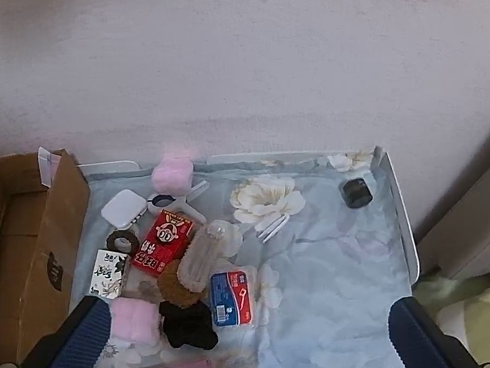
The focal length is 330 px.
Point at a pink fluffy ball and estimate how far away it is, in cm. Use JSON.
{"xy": [171, 171], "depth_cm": 44.1}
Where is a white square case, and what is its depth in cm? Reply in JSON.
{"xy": [124, 208], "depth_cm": 44.7}
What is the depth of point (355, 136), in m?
0.414
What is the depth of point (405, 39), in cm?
28.2
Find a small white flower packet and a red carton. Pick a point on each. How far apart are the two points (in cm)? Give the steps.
Small white flower packet: pixel (109, 273), depth ≈ 39.9 cm
Red carton: pixel (164, 243), depth ≈ 40.9 cm
Gap across the image ≈ 8.4 cm
Depth gap = 40.9 - 39.9 = 1.0 cm
Straight-line distance = √(gap across the image² + depth gap²) = √(8.4² + 1.0²) = 8.5 cm
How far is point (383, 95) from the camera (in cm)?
35.3
